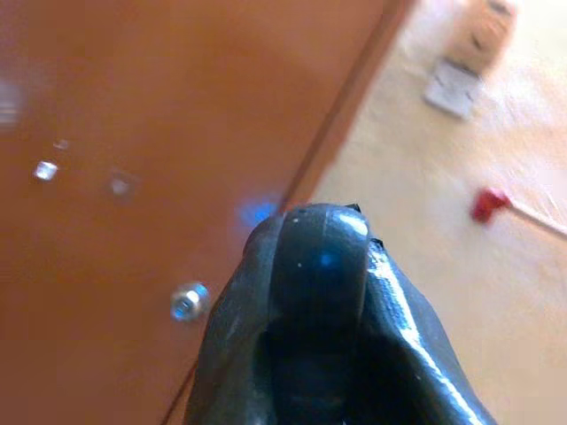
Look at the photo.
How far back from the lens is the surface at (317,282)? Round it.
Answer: Approximately 6 cm
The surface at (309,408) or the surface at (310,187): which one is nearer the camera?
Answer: The surface at (309,408)
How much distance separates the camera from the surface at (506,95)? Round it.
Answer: Approximately 62 cm
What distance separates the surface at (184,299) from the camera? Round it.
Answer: Approximately 57 cm
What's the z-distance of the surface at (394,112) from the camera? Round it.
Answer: Approximately 63 cm
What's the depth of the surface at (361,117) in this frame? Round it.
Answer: Approximately 64 cm
